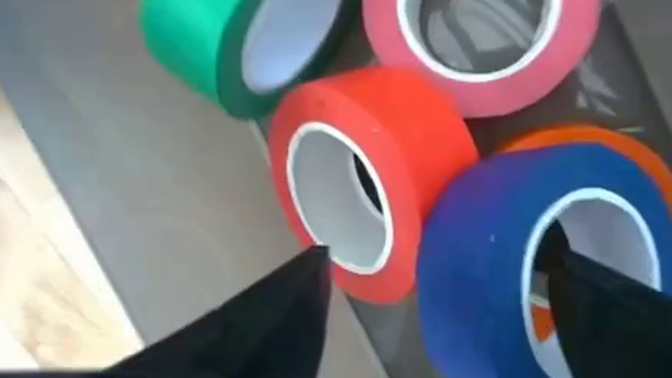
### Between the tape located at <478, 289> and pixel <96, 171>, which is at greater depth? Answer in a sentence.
Ranking the tape located at <478, 289> and pixel <96, 171> by depth, the farther comes out as pixel <96, 171>.

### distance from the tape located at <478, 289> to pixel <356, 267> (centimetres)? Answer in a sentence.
Measured point to point, the tape located at <478, 289> and pixel <356, 267> are 4.9 centimeters apart.

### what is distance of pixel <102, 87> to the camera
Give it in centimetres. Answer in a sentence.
In this image, the depth of pixel <102, 87> is roughly 20.5 centimeters.

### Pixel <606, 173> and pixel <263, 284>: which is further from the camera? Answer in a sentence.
Between pixel <606, 173> and pixel <263, 284>, the greater distance from the camera belongs to pixel <606, 173>.

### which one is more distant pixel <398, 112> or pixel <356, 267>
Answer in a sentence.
Between pixel <356, 267> and pixel <398, 112>, the one that lies farther from the camera is pixel <356, 267>.

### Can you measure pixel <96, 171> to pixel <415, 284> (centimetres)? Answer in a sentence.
Measured point to point, pixel <96, 171> and pixel <415, 284> are 14.6 centimeters apart.

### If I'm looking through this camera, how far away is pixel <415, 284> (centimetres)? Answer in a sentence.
The distance from the camera to pixel <415, 284> is 12.8 centimeters.

